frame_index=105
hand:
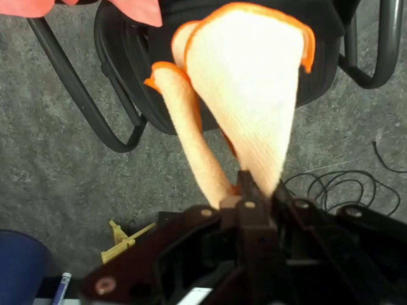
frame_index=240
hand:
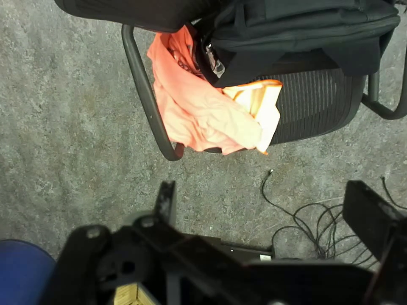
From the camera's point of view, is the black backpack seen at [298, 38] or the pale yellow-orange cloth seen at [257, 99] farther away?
The pale yellow-orange cloth
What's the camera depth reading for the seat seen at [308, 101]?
0.91 m
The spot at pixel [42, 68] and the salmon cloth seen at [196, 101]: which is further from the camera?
The spot at pixel [42, 68]
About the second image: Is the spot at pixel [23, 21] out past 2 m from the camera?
No
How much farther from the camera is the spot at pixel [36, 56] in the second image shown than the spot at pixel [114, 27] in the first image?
0.66 m
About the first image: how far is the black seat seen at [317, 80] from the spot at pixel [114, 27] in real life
0.51 m
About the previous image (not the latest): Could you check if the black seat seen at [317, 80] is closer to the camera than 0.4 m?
No
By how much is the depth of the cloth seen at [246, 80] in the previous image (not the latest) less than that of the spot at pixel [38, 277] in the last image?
1.79 m
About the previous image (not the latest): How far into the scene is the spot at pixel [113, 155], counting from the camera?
1.57 m
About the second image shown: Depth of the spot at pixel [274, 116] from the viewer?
0.91 m
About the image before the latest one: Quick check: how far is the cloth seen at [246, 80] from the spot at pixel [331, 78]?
0.72 m
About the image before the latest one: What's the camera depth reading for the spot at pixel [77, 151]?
1.56 m
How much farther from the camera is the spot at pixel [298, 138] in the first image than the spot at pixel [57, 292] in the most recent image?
1.43 m
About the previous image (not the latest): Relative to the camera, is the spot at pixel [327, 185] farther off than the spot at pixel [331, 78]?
Yes
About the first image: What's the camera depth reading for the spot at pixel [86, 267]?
2.27 m
